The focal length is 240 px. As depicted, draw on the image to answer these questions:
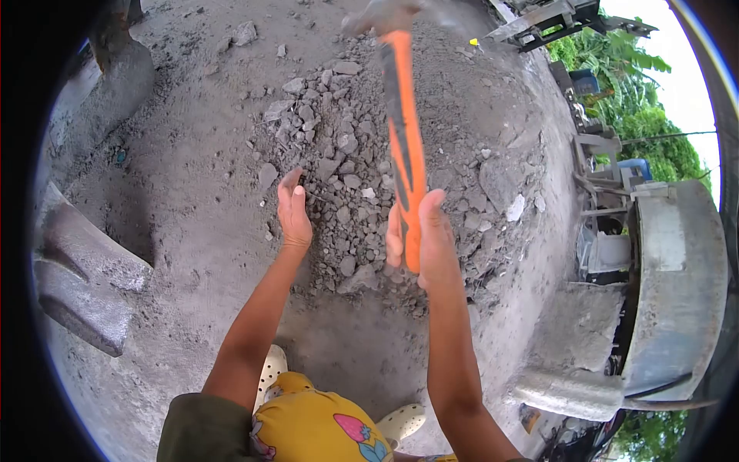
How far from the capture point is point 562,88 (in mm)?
2060

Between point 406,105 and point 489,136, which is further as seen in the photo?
point 489,136

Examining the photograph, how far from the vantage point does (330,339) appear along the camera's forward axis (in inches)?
17.36

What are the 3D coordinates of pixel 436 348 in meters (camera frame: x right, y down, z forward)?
(0.051, 0.139, 0.265)

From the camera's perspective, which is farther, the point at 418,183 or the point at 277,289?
the point at 277,289

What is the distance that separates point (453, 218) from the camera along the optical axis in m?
0.517

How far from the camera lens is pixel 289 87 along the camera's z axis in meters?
0.397

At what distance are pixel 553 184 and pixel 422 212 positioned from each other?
1.364 m

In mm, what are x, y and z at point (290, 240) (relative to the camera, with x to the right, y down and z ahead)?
(-168, 7, 355)

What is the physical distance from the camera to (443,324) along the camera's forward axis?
0.252 m

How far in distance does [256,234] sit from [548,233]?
122.3 centimetres

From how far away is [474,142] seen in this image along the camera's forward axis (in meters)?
0.490

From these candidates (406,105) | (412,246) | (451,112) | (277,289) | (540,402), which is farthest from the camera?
(540,402)

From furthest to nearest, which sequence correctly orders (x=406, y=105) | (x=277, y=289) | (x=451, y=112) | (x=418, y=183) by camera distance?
1. (x=451, y=112)
2. (x=277, y=289)
3. (x=418, y=183)
4. (x=406, y=105)

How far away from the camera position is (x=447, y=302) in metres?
0.241

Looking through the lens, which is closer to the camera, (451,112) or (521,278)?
(451,112)

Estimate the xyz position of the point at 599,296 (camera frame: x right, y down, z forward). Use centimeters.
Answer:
(105.2, 31.1, 84.8)

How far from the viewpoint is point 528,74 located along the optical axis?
1.306m

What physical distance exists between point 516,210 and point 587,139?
2301 millimetres

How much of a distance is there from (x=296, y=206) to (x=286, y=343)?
26.3 cm

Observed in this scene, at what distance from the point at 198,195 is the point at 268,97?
9.70 inches

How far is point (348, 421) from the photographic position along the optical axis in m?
0.130

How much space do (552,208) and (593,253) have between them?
1.423ft
